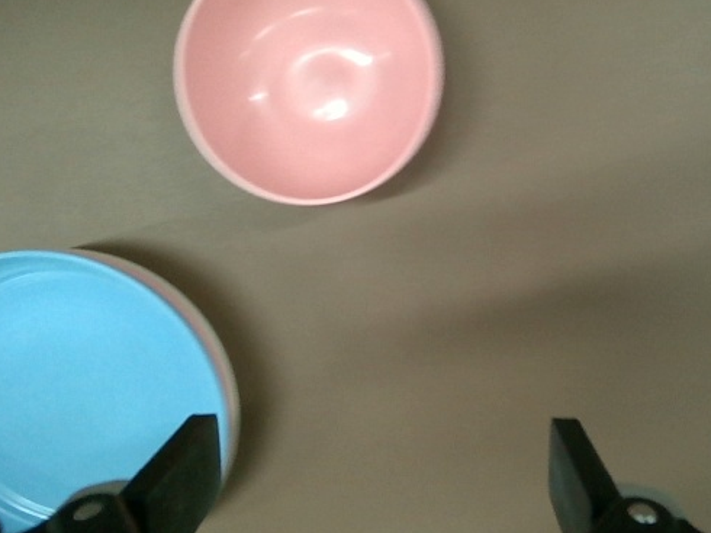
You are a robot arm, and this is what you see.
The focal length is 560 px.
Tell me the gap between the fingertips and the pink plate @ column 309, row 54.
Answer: The pink plate @ column 309, row 54 sits 0.238 meters from the gripper's fingertips.
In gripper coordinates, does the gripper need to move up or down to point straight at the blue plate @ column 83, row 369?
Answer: For pointing at the blue plate @ column 83, row 369, the required vertical shift in the gripper frame is down.
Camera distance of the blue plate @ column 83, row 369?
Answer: The distance from the camera to the blue plate @ column 83, row 369 comes out to 0.348 meters.
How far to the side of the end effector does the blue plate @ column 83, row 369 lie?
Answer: For the fingers to line up with the blue plate @ column 83, row 369, the hand should shift 0.203 meters to the left.
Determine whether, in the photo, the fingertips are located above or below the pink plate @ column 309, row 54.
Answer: In the photo, the fingertips are below the pink plate @ column 309, row 54.
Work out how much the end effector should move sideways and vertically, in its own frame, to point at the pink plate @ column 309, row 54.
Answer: The sideways and vertical offset from the gripper's axis to the pink plate @ column 309, row 54 is 0.056 meters to the left and 0.141 meters up.
